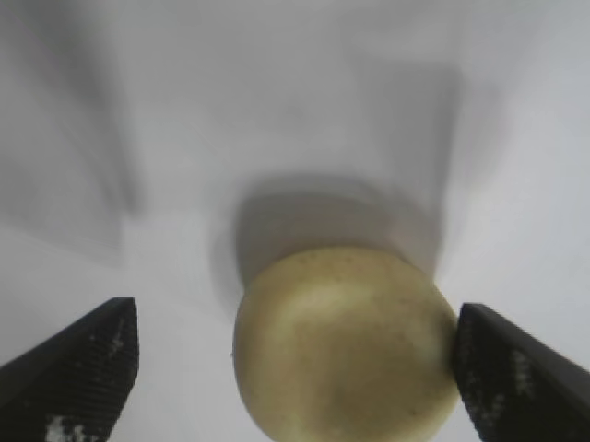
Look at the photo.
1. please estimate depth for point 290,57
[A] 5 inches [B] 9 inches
A
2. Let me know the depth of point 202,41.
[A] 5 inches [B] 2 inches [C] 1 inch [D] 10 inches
A
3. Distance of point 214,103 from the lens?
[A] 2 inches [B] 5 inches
B
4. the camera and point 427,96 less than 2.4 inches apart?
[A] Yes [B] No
B
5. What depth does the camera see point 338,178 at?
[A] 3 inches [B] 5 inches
B
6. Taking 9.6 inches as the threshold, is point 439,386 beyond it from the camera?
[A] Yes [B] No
B
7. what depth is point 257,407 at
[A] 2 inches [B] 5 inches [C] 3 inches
B
